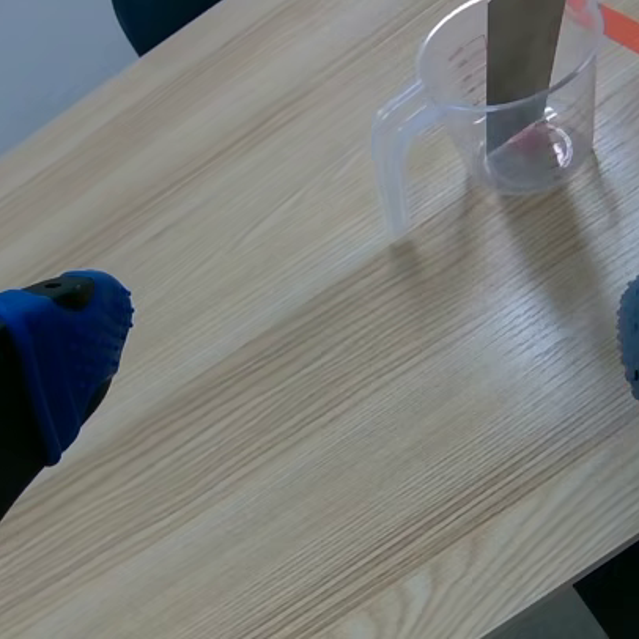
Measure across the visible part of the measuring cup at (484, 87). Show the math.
Actual size ≈ 11.0 cm
Edge pixels: (458, 8), (520, 193)
Apparent size = √((520 - 458)² + (193 - 8)²) = 195 px
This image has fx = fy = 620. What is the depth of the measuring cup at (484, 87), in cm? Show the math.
Distance from the camera = focal length × actual size / apparent size = 620 × 11.0 / 195 = 35.0 cm
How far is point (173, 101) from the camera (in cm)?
56.8
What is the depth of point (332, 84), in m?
0.491
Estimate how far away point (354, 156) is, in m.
0.437
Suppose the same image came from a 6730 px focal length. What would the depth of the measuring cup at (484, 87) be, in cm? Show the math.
Distance from the camera = focal length × actual size / apparent size = 6730 × 11.0 / 195 = 379.6 cm
